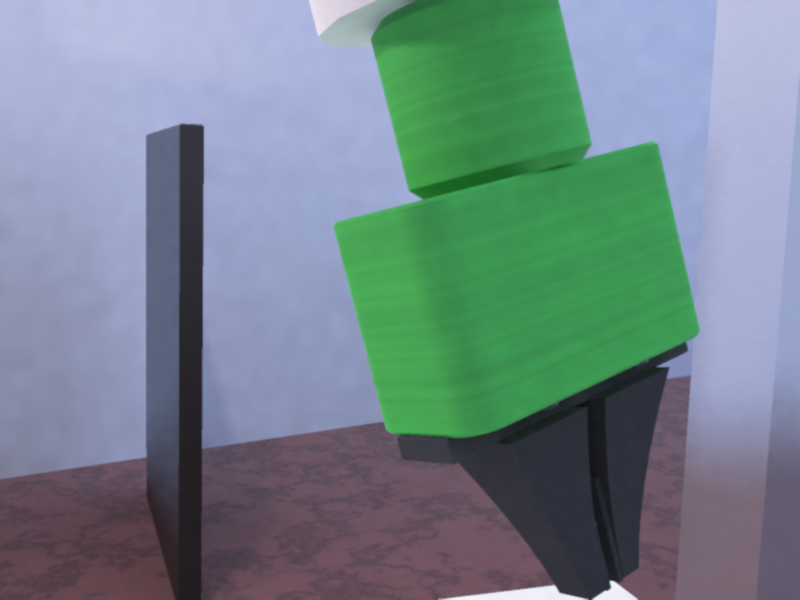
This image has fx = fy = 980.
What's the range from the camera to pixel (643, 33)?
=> 436 centimeters
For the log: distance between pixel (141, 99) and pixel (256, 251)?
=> 63 centimeters
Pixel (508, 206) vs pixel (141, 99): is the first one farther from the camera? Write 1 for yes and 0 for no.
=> 0
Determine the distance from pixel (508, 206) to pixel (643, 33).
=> 443 centimeters
